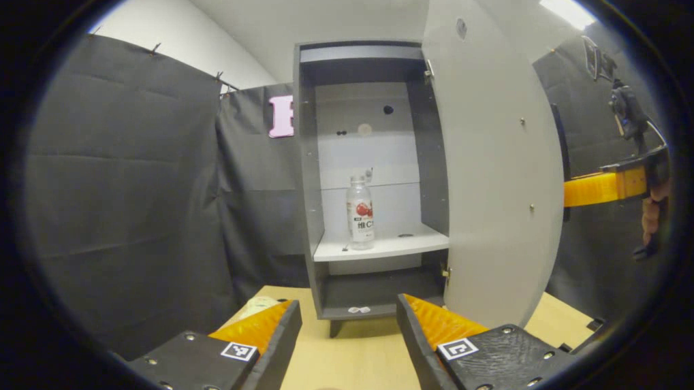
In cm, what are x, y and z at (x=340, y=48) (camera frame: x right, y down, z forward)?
(-1.6, -46.8, 48.5)

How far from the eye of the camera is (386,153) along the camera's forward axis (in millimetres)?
795

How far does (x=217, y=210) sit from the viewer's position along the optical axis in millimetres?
1104

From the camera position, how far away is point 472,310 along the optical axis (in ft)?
1.211

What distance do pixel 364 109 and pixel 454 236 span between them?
1.974 feet

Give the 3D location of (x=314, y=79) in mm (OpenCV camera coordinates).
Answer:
(-114, -465, 666)

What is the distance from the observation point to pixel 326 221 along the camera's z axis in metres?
0.817

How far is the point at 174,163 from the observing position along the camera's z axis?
2.711 feet

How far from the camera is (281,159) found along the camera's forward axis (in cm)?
124.4

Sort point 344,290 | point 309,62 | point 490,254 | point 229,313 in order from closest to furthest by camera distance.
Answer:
1. point 490,254
2. point 309,62
3. point 344,290
4. point 229,313

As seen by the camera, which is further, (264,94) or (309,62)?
(264,94)

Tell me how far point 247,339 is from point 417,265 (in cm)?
84.2

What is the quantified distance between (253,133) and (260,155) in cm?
20.0

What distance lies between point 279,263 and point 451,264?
95.7 cm

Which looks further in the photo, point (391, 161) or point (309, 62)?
point (391, 161)

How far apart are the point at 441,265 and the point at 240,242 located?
3.500 ft

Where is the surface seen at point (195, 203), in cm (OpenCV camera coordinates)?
(-80.6, 6.2, 95.7)

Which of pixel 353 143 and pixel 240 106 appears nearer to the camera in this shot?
pixel 353 143

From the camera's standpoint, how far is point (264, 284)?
116.6cm

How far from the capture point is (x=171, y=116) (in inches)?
30.84

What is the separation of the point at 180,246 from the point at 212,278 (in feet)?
0.975

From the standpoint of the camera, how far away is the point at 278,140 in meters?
1.272

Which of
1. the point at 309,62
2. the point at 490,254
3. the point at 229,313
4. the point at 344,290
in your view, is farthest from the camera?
the point at 229,313
